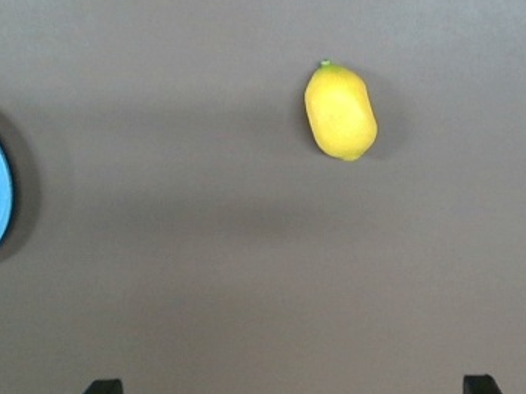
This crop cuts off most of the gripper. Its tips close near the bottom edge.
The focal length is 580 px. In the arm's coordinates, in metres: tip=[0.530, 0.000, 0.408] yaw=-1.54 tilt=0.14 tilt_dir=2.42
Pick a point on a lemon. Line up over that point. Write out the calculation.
Lemon: at (341, 116)
Spot straight below the gripper: (354, 156)
Error right in the image ≈ -0.011 m
Error up in the image ≈ 0.036 m
Image right, in the arm's axes = (cos(yaw), sin(yaw)) = (cos(-1.54), sin(-1.54)) = (0.031, -1.000)
Image up, in the arm's axes = (-sin(yaw), cos(yaw)) = (1.000, 0.031)
Move = error right × image right + error up × image up = -0.011 × (0.031, -1.000) + 0.036 × (1.000, 0.031) = (0.036, 0.012) m
Target = tip + move = (0.530, 0.000) + (0.036, 0.012) = (0.566, 0.012) m
Distance to move = √(0.036² + 0.012²) = 0.038 m
Lined up before moving (within 0.02 m)? 0.038 ≥ 0.02, so no
